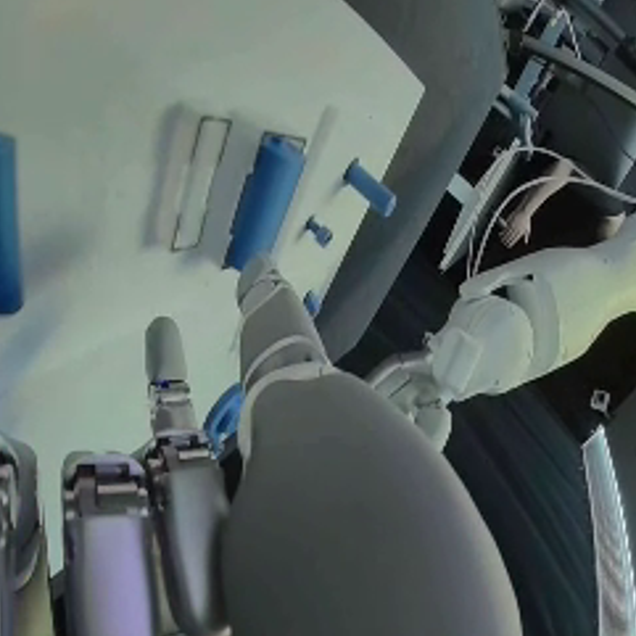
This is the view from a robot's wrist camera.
Between the spot at pixel (x=510, y=486) and the spot at pixel (x=25, y=114), the one closer to the camera is the spot at pixel (x=25, y=114).
Between the spot at pixel (x=555, y=391) and the spot at pixel (x=486, y=283), the one more in the foreground is the spot at pixel (x=486, y=283).
The nearer to the camera, of the spot at pixel (x=130, y=64) and the spot at pixel (x=11, y=238), is the spot at pixel (x=11, y=238).
